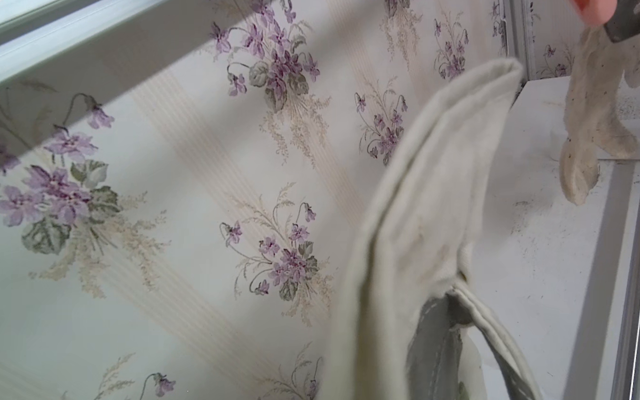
The point at (582, 221) has a depth from the camera of 357 millimetres.
The point at (297, 126) has a depth from the camera of 374 millimetres.
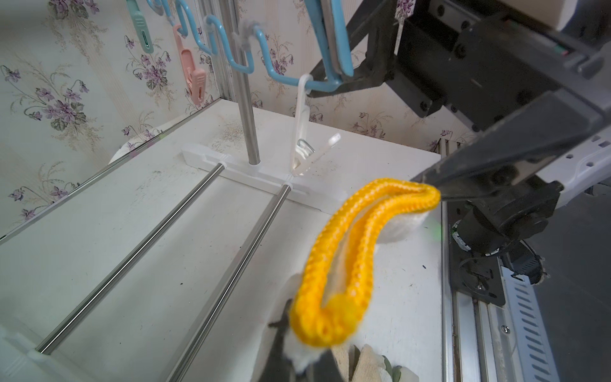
The point at (183, 284) has a depth from the camera of 331 millimetres.
The point at (436, 103) has a depth from the camera of 149 millimetres.
